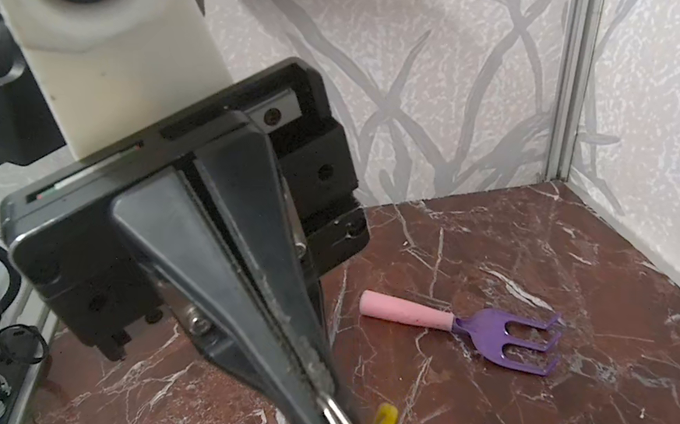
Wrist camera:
What's the range from the camera to the point at (378, 325), in cm?
57.4 cm
Is the point at (449, 6) or the point at (443, 180) the nearer one?
the point at (449, 6)
Find the depth of the point at (58, 65). Give it in cm.
13.4 cm
Taking 48 cm as the threshold, is the point at (370, 117) beyond it from the camera?
yes
Is the point at (436, 53) out past 100 cm from the camera?
no
Compute the depth of the point at (109, 296) in camera coordinates. Give it in cm.
16.6 cm
Checking: how far is the point at (436, 53) from the point at (449, 6), in cm?
6.3 cm
